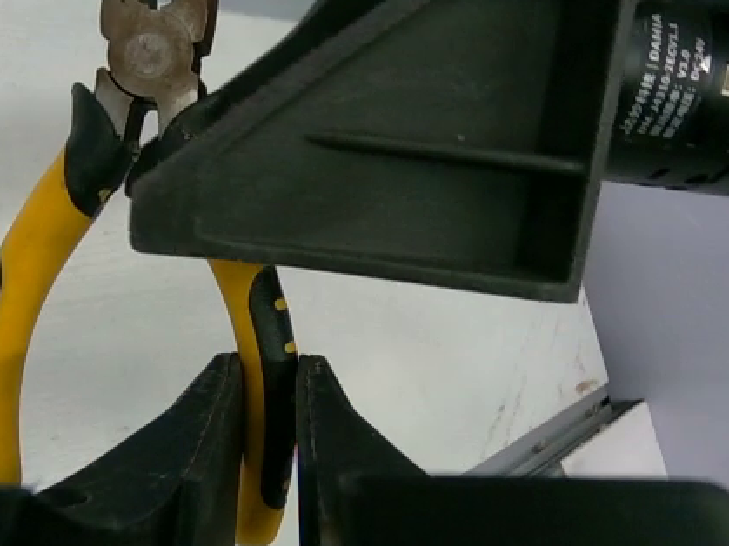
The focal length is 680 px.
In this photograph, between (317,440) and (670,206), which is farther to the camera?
(670,206)

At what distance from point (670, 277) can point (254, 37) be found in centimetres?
48.9

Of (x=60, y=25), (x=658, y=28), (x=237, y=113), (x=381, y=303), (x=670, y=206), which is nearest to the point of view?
(x=237, y=113)

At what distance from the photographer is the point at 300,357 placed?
140mm

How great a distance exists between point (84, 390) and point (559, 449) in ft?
1.508

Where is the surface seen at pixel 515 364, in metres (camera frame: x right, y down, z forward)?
(0.132, 0.081, 0.612)

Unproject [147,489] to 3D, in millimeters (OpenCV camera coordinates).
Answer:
(-24, 24, 73)

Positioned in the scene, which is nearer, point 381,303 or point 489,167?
point 489,167

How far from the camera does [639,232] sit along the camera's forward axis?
0.729m

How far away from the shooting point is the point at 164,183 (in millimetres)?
118

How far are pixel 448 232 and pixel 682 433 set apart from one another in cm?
69.4

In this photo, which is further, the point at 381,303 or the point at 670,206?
the point at 670,206

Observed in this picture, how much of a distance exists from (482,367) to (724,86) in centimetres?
41.8

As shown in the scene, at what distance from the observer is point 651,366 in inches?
29.14

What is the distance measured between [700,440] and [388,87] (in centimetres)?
71.3

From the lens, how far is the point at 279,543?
0.386 m

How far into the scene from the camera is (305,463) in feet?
0.283

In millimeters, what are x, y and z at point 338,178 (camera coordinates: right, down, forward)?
(-5, -18, 129)

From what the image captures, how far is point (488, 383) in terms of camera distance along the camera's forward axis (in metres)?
0.574

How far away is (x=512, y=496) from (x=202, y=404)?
0.269 ft

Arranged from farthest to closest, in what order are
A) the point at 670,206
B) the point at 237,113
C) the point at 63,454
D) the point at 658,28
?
the point at 670,206
the point at 63,454
the point at 658,28
the point at 237,113

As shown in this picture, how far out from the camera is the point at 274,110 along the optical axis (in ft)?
0.400

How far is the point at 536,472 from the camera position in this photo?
0.598 m
